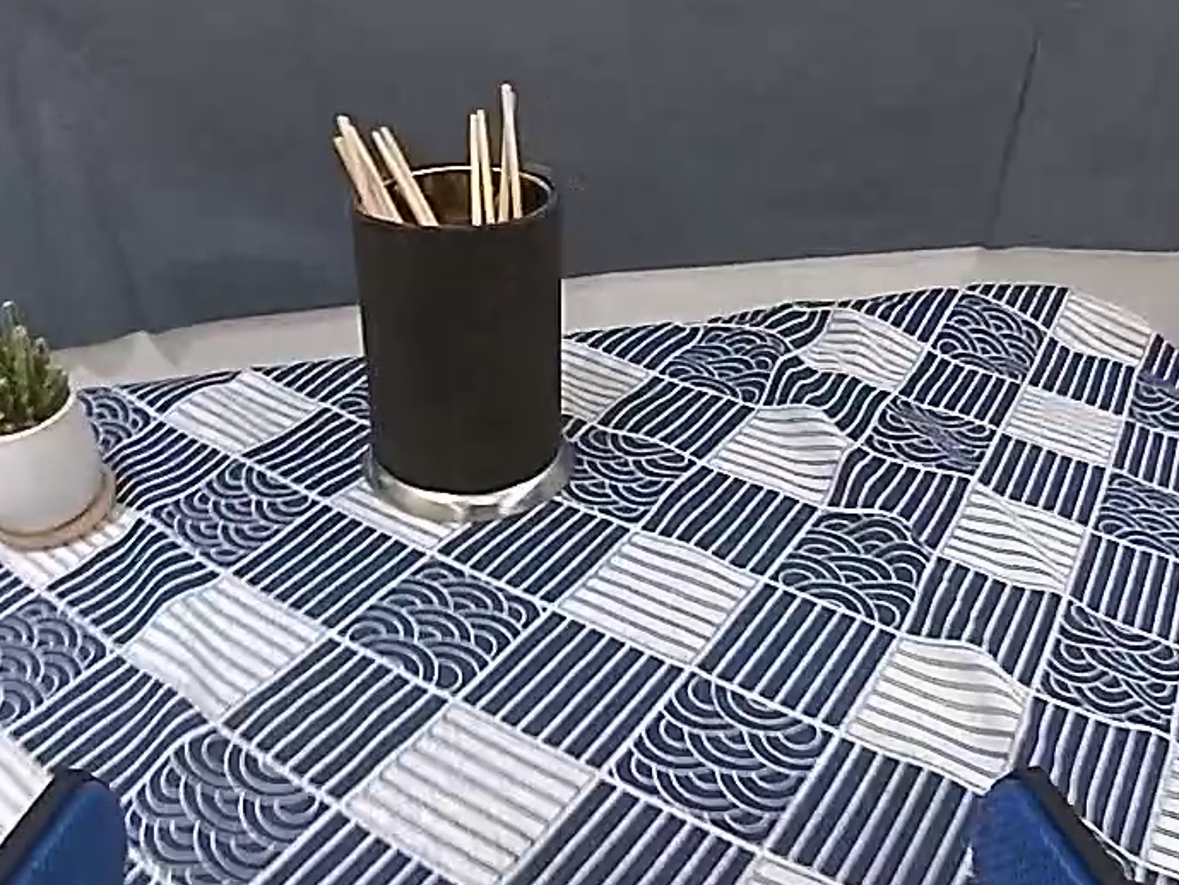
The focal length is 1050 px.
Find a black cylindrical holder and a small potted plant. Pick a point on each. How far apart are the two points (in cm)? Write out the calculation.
Black cylindrical holder: pixel (459, 346), depth: about 50.6 cm
Small potted plant: pixel (23, 432), depth: about 50.9 cm
Offset across the image: about 23.8 cm
Depth offset = 50.9 - 50.6 = 0.3 cm
Distance = sqrt(offset across the image^2 + depth offset^2) = sqrt(23.8^2 + 0.3^2) = 23.8 cm
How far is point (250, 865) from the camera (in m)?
0.380
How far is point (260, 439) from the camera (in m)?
0.621
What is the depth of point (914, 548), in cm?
52.1
